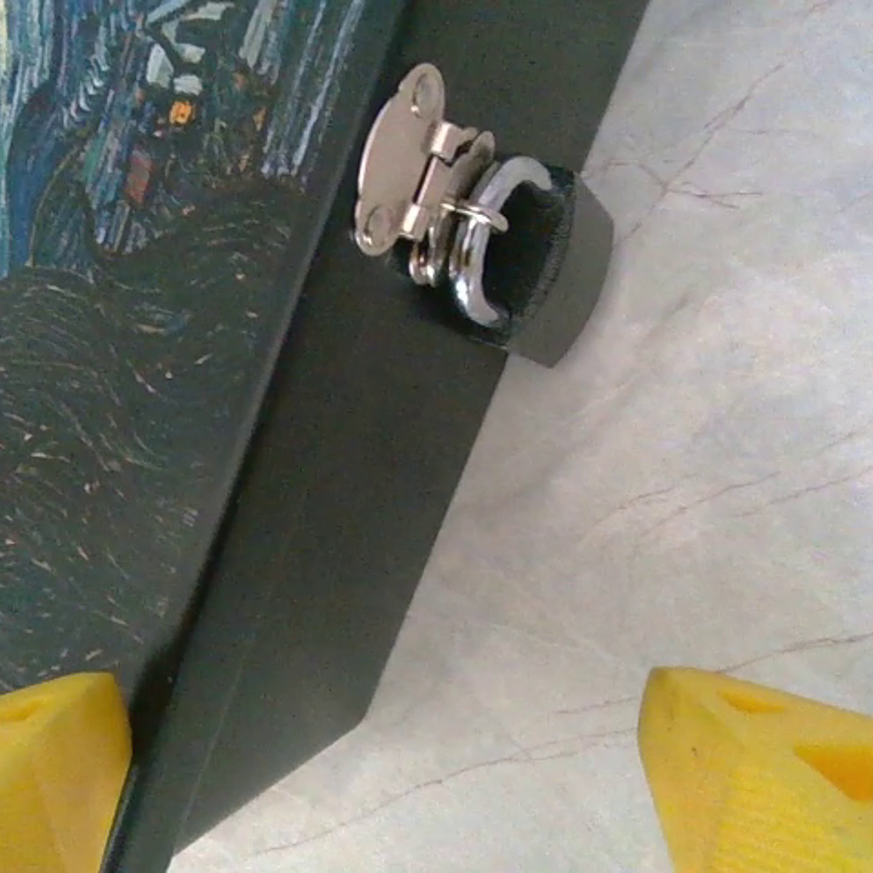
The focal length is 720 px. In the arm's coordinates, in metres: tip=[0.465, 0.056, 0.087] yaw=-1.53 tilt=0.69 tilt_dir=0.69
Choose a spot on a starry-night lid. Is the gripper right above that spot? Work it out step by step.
Starry-night lid: at (50, 273)
Spot straight below the gripper: (522, 618)
Error right in the image: about -0.045 m
Error up in the image: about 0.060 m
Image right, in the arm's axes = (cos(yaw), sin(yaw)) = (cos(-1.53), sin(-1.53)) = (0.041, -0.999)
Image up, in the arm's axes = (-sin(yaw), cos(yaw)) = (0.999, 0.041)
Move = error right * image right + error up * image up = -0.045 * (0.041, -0.999) + 0.060 * (0.999, 0.041) = (0.058, 0.047) m
Goal = tip + move = (0.465, 0.056) + (0.058, 0.047) = (0.523, 0.103) m
Length of the move = sqrt(0.058^2 + 0.047^2) = 0.075 m
Lined up (within 0.02 m)? 0.075 >= 0.02, so no
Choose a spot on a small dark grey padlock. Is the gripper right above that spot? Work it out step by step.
Small dark grey padlock: at (555, 270)
Spot straight below the gripper: (522, 618)
Error right in the image: about 0.018 m
Error up in the image: about 0.064 m
Image right, in the arm's axes = (cos(yaw), sin(yaw)) = (cos(-1.53), sin(-1.53)) = (0.041, -0.999)
Image up, in the arm's axes = (-sin(yaw), cos(yaw)) = (0.999, 0.041)
Move = error right * image right + error up * image up = 0.018 * (0.041, -0.999) + 0.064 * (0.999, 0.041) = (0.065, -0.015) m
Goal = tip + move = (0.465, 0.056) + (0.065, -0.015) = (0.530, 0.041) m
Length of the move = sqrt(0.065^2 + (-0.015)^2) = 0.067 m
Lined up (within 0.02 m)? 0.067 >= 0.02, so no
